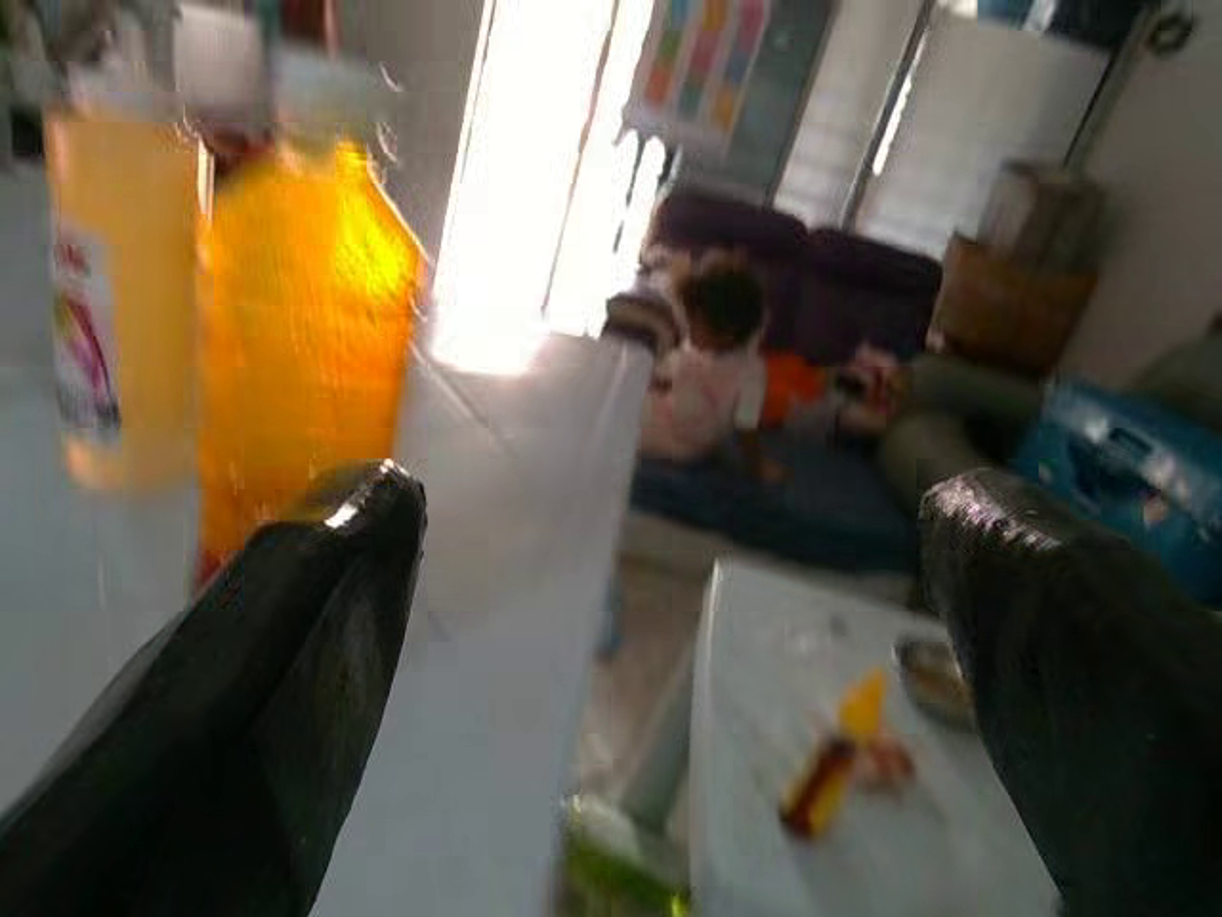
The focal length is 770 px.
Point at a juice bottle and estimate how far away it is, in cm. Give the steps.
Pixel: (125, 167)
Endpoints: (121, 92), (139, 486)
Apparent size = sqrt((139 - 121)**2 + (486 - 92)**2) = 394 px
Physical size ~ 16.2 cm
Depth = focal length * physical size / apparent size = 770 * 16.2 / 394 = 31.7 cm
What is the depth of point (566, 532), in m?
0.398
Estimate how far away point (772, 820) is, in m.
0.601
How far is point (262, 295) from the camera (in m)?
0.228
